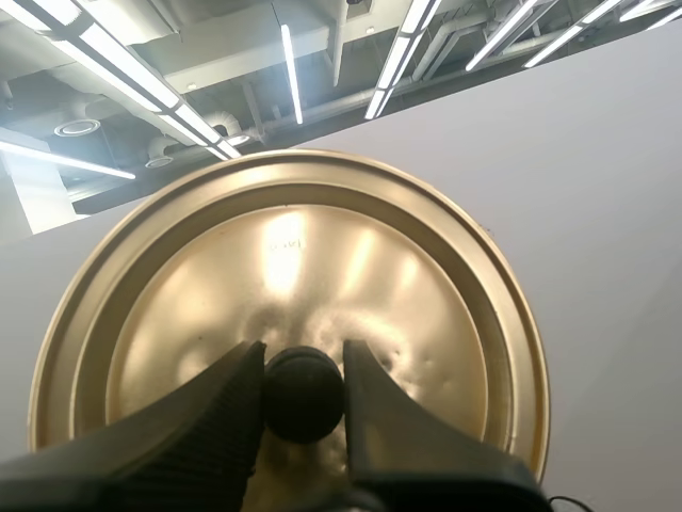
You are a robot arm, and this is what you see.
Between the spot at pixel (165, 100) and the spot at pixel (640, 120), the object deeper in the scene is the spot at pixel (165, 100).
The spot at pixel (290, 109) appears at a camera distance of fifteen feet.
The distance from the camera to the spot at pixel (589, 121) comes out to two feet.
